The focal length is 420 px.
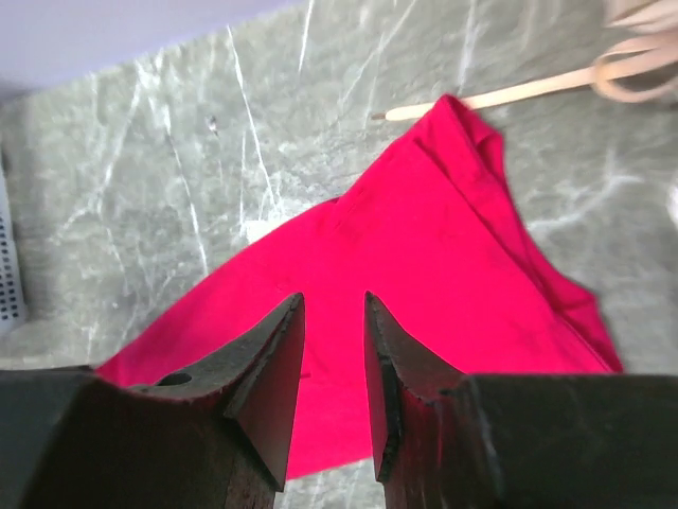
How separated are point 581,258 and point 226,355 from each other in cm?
30.4

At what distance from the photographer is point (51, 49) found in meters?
0.432

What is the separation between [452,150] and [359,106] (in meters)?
0.094

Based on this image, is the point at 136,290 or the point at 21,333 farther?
the point at 21,333

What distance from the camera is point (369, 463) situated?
39.7 centimetres

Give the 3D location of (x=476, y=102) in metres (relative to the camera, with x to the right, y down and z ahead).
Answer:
(0.102, -0.119, 0.330)

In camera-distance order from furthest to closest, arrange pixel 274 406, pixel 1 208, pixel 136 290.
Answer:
1. pixel 1 208
2. pixel 136 290
3. pixel 274 406

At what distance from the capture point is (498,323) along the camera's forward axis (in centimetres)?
33.5

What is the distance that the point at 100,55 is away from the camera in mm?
453

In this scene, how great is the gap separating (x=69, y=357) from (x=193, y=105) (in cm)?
37.3

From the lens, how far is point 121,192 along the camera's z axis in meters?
0.478

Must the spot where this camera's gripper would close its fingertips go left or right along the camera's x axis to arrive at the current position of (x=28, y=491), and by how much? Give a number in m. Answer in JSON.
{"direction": "left", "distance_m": 0.017}

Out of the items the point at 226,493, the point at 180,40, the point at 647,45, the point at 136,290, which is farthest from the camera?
the point at 136,290

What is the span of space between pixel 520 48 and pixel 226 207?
30.1 cm

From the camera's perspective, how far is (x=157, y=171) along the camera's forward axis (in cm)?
45.6

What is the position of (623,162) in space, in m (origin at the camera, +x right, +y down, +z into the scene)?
(0.200, -0.065, 0.298)

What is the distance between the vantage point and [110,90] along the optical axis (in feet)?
1.538

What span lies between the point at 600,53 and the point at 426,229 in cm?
17.7

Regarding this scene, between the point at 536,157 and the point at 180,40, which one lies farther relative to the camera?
the point at 180,40

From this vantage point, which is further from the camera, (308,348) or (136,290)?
(136,290)

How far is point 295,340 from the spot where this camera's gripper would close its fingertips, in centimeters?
2.7

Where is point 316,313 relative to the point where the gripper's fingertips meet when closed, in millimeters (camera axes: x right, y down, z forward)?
(-24, 39, 247)

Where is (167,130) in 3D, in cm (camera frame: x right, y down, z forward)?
(-19.3, -13.0, 44.5)

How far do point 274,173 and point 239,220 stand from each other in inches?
2.43

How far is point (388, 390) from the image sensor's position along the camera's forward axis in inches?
2.61

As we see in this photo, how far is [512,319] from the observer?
33.1 cm

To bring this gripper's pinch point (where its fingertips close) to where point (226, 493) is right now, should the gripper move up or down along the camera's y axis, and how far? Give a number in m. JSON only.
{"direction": "down", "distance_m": 0.021}
